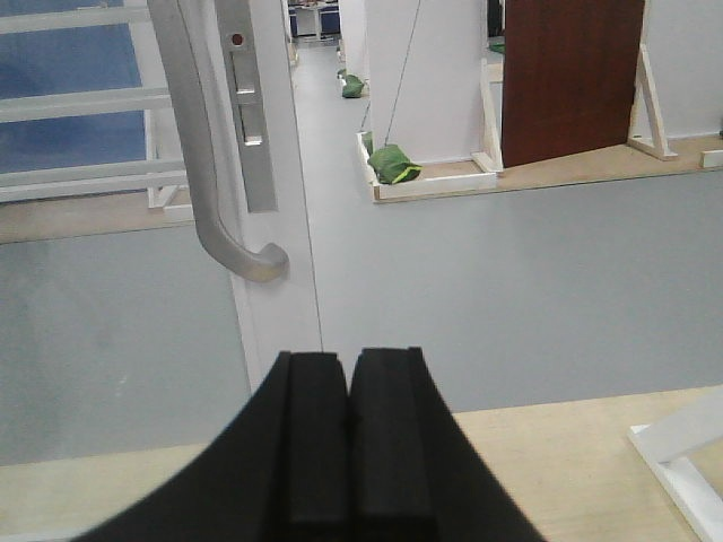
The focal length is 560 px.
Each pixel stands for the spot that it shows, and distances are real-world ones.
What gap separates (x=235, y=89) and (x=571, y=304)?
159.0 centimetres

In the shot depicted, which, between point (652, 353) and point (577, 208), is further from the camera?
point (577, 208)

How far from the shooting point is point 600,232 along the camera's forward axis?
222.3cm

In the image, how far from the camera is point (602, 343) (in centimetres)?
156.8

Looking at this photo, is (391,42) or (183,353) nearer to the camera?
(183,353)

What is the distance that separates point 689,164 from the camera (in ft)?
8.976

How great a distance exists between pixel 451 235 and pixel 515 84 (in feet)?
3.250

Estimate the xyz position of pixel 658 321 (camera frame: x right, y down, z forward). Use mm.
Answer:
(921, 210, 1644)

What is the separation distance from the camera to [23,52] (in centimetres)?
44.3

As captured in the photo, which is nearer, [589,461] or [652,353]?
[589,461]

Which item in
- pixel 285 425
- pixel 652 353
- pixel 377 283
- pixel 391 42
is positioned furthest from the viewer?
pixel 391 42

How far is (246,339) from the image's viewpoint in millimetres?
526

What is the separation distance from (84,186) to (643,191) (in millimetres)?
2616

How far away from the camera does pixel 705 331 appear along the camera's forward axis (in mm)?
1573

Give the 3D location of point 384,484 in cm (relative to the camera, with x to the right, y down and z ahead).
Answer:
(0.5, 3.2, 7.6)

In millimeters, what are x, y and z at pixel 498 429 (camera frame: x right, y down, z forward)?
(346, 407, 1261)

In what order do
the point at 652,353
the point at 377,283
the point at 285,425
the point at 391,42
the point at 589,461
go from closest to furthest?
1. the point at 285,425
2. the point at 589,461
3. the point at 652,353
4. the point at 377,283
5. the point at 391,42

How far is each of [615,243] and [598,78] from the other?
1.206m

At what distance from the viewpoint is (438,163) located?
306.4 cm

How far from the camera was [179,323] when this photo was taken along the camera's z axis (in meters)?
0.542

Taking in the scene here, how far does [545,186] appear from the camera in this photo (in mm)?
2703

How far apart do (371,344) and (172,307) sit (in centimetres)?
123.7

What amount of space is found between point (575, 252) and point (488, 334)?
2.166 feet
